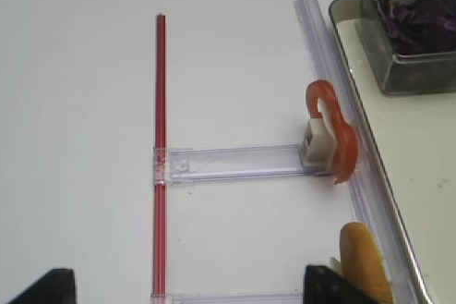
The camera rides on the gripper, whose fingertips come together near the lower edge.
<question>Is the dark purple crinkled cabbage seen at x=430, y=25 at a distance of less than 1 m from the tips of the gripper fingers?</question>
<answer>Yes</answer>
